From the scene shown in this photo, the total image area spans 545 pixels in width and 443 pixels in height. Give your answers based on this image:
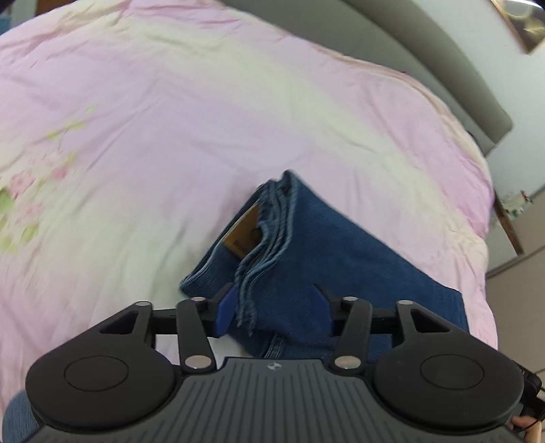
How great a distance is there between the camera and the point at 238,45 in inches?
19.81

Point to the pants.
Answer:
[327,245]

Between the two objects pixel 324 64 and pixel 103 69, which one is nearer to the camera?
pixel 103 69

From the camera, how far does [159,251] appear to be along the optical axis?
0.754 feet

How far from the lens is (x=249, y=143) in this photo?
0.37m

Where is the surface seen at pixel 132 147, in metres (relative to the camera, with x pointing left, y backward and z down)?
(0.170, -0.264, -0.098)

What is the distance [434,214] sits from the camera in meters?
0.59

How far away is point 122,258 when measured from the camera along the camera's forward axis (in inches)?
8.07

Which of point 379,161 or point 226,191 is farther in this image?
point 379,161

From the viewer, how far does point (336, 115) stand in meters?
0.55

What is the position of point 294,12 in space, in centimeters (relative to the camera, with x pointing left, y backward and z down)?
(-9.1, -74.4, -86.7)

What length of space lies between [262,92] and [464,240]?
74.7 centimetres

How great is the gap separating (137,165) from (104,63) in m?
0.24

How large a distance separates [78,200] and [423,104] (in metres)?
1.06

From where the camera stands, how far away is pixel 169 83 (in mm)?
342

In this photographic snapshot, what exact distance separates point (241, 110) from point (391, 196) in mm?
353

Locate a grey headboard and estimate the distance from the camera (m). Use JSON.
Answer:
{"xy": [426, 58], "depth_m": 0.796}

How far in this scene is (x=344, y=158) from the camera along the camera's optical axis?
474mm

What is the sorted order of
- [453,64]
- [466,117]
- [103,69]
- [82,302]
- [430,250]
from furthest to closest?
[466,117]
[453,64]
[430,250]
[103,69]
[82,302]
